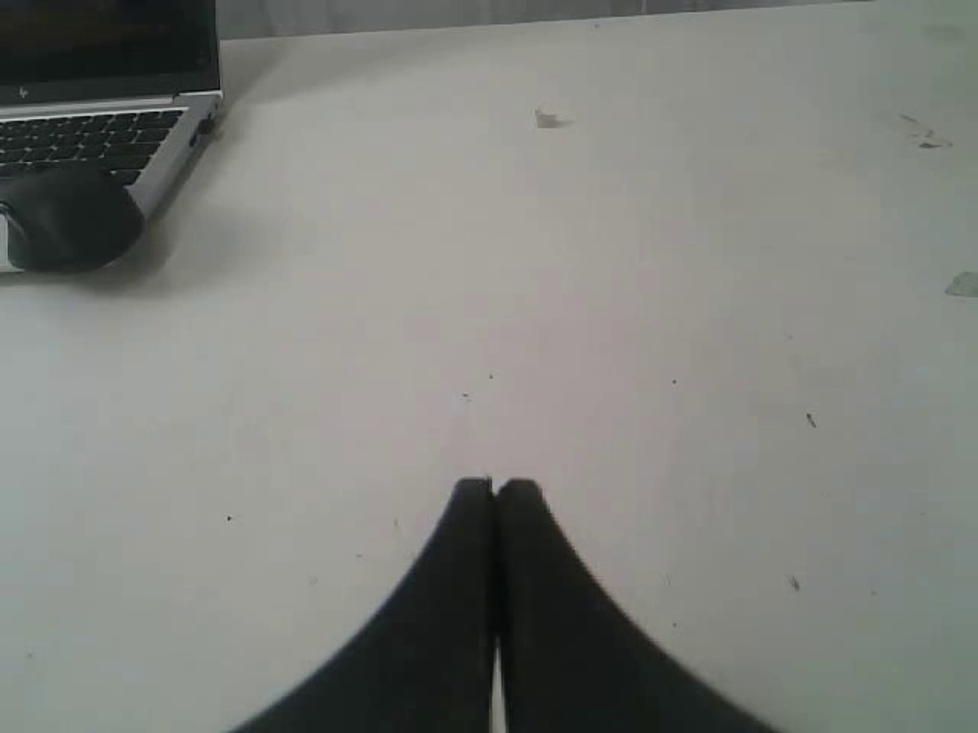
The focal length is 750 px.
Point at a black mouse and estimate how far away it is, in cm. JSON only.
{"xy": [72, 220], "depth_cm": 36.2}
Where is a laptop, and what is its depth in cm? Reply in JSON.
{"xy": [110, 83], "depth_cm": 53.4}
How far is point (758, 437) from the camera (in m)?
0.29
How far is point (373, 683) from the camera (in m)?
0.07
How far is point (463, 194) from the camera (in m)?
0.45
